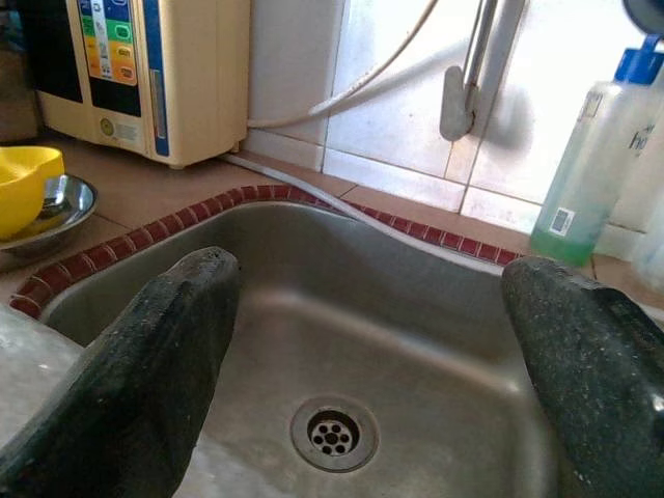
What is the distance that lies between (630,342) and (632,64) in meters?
0.394

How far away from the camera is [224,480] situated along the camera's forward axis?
6.11 inches

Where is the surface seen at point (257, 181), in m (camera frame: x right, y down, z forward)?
(-0.087, -0.075, 0.504)

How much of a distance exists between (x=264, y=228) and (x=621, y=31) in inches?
16.05

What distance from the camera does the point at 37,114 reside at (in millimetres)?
498

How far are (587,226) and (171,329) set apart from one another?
0.429 metres

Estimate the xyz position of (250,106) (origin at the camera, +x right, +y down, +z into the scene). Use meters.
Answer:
(-0.108, -0.187, 0.567)

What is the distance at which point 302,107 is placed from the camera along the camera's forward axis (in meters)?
0.536

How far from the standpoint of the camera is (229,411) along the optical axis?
0.407 metres

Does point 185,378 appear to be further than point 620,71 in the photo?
No

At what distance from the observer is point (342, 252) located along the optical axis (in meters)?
0.473

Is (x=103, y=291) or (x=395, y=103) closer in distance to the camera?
(x=103, y=291)

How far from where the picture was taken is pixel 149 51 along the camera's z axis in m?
0.406

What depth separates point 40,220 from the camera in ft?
1.050

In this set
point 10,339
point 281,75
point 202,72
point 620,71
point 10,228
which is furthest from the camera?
point 281,75

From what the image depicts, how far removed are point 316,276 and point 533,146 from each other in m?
0.283

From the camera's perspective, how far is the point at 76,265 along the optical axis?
312mm

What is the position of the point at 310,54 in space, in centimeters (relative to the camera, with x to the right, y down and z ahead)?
(-2.2, -23.2, 50.7)

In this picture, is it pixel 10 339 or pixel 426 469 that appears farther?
pixel 426 469

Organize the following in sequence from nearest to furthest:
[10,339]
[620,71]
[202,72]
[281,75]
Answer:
[10,339], [620,71], [202,72], [281,75]

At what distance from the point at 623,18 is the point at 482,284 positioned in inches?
10.97

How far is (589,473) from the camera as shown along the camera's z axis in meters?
0.068
